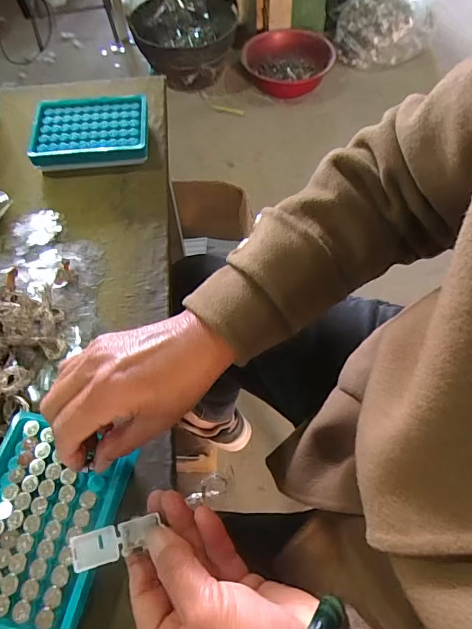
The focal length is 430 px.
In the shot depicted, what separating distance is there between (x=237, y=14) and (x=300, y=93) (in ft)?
1.336

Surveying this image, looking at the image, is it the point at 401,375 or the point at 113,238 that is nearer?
the point at 401,375

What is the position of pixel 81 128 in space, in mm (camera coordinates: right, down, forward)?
(-176, -212, 486)

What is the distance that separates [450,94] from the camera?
248 mm

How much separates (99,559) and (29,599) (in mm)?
56

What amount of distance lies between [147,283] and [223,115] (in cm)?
140.8

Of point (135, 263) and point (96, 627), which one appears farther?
point (135, 263)

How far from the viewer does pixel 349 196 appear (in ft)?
0.991

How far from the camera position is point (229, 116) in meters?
1.619

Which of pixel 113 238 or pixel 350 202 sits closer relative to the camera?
pixel 350 202

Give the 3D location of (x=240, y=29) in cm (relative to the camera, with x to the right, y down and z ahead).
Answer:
(1.8, -117.6, 176.3)

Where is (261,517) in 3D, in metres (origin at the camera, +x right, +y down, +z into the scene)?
(0.030, 0.243, 0.511)

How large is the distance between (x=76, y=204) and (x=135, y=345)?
0.828 feet

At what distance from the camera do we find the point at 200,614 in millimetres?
208

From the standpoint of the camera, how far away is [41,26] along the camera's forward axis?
1.745m

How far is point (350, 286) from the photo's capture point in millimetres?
322

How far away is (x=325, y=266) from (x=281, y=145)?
1422mm

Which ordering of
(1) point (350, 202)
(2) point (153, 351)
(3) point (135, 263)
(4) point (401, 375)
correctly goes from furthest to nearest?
(3) point (135, 263) > (1) point (350, 202) > (2) point (153, 351) > (4) point (401, 375)

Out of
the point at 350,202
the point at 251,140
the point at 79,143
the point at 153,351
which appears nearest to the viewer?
the point at 153,351

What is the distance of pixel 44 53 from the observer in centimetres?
176.2

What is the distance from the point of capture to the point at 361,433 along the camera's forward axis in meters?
0.225

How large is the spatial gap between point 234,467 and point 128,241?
696 millimetres

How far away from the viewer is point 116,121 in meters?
0.492
